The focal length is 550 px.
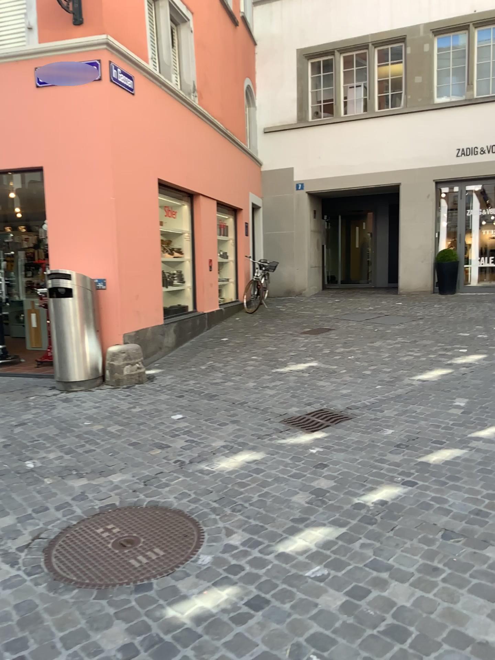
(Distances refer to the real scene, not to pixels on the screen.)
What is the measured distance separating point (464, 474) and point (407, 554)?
988 mm

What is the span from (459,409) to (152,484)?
2.49m

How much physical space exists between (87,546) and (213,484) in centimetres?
86

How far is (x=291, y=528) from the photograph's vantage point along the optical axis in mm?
2678

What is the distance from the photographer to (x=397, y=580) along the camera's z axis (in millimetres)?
2215

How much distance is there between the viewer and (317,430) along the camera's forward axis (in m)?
4.14

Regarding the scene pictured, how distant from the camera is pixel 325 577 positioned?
2.26 m

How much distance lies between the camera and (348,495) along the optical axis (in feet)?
9.89

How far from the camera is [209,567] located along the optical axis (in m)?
2.40

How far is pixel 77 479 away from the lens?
3.44m

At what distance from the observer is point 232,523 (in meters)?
2.77

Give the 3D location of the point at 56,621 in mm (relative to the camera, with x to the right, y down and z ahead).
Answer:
(-732, 1120, 2096)

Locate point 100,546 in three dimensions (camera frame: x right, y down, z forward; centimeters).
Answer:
(-71, 105, 263)

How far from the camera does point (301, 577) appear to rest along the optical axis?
227cm

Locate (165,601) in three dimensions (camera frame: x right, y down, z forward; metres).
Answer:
(-0.33, 1.09, 2.19)
